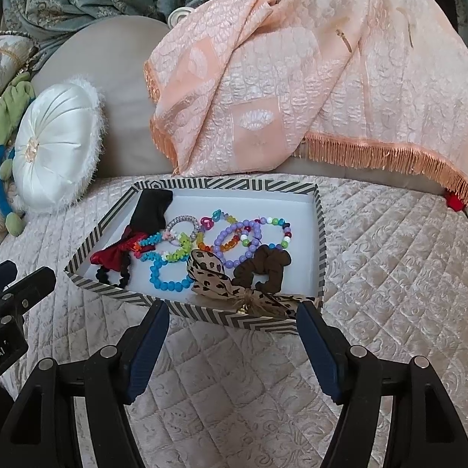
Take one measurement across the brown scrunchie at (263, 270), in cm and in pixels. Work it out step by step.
True size: about 4.9 cm
Opposite edges: (241, 262), (283, 274)
Size in pixels = sqrt((283 - 241)^2 + (274 - 262)^2) = 44 px
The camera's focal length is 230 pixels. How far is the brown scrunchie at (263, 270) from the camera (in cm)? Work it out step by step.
Depth = focal length * true size / size in pixels = 230 * 4.9 / 44 = 25.6 cm
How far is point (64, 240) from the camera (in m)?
0.386
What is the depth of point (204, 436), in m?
0.148
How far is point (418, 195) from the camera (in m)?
0.353
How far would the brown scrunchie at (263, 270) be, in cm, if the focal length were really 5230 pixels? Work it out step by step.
Depth = focal length * true size / size in pixels = 5230 * 4.9 / 44 = 582.4 cm
